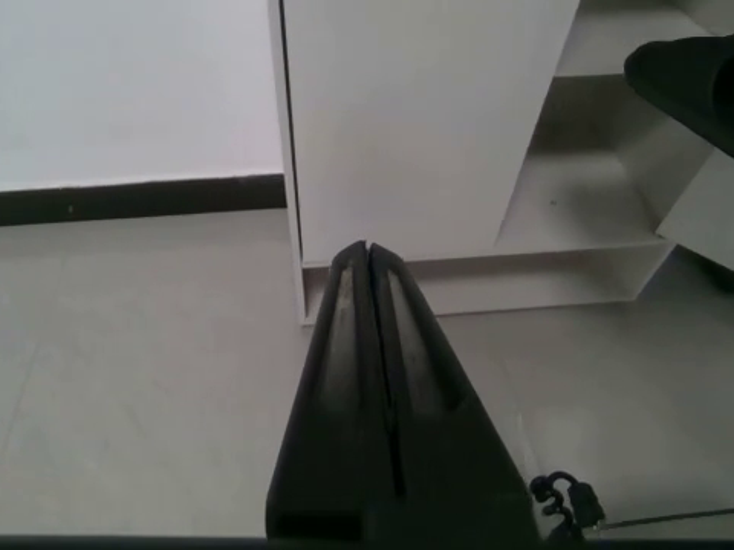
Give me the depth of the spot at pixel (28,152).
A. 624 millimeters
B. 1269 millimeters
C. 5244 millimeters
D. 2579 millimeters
A.
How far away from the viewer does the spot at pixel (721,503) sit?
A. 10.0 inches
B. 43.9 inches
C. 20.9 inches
C.
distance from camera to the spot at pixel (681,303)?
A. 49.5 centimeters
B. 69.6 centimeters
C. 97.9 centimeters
B.
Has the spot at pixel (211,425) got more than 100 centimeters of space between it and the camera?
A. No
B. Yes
A.
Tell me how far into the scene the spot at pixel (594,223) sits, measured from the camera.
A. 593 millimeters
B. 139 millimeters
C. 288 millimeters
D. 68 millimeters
A.
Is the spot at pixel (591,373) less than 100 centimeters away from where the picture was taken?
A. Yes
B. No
A.
